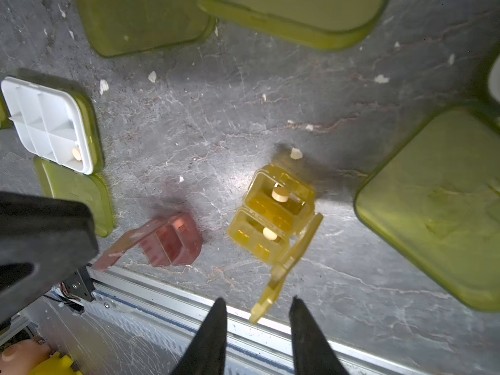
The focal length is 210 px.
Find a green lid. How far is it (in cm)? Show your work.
Location: (67, 185)
Opposite edges: (34, 157), (112, 217)
Apparent span = sqrt((112 - 34)^2 + (217 - 157)^2) = 98 px
True span: about 10.4 cm
Depth = focal length * true span / apparent span = 210 * 10.4 / 98 = 22.3 cm
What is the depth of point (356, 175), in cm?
12.7
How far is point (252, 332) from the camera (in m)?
0.224
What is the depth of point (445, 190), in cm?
11.3
